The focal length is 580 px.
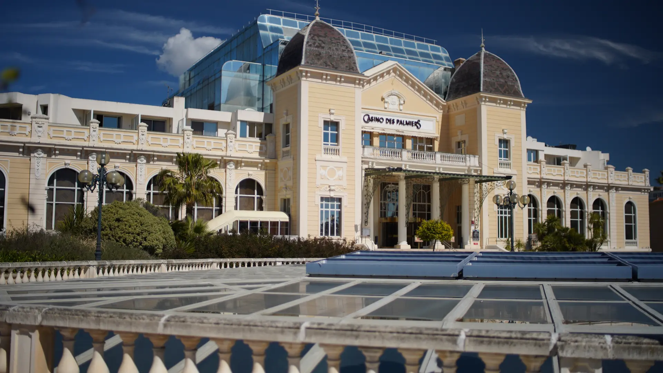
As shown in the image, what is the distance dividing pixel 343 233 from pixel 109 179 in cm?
1991

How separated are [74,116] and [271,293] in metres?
34.3

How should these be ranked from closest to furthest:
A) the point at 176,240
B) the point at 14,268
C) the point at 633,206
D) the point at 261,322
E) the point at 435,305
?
1. the point at 261,322
2. the point at 435,305
3. the point at 14,268
4. the point at 176,240
5. the point at 633,206

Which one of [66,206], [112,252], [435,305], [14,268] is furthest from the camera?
[66,206]

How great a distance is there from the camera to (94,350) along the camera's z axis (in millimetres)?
4688

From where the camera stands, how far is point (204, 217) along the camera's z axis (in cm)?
3766

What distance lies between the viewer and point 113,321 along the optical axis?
14.9 feet

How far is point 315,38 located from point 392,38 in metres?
15.6

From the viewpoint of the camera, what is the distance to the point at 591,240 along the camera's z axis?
3788 centimetres

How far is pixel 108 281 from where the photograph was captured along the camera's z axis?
10633 mm

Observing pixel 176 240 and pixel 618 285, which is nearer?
pixel 618 285

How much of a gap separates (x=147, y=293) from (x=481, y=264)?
6.02 m

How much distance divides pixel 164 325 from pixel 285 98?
36138 millimetres

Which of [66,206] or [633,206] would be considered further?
[633,206]

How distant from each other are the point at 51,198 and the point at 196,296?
30602 millimetres

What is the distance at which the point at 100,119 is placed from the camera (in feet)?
125

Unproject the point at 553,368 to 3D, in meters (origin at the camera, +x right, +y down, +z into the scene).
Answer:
(2.49, 2.04, 6.51)

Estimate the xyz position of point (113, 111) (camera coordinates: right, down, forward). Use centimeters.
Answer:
(-1422, -487, 3784)

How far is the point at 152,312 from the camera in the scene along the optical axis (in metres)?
4.69

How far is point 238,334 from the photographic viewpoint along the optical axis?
167 inches

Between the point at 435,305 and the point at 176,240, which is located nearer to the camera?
the point at 435,305

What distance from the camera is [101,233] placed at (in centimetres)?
2431

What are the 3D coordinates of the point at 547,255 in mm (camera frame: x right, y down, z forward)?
(5937, 1894, 15953)
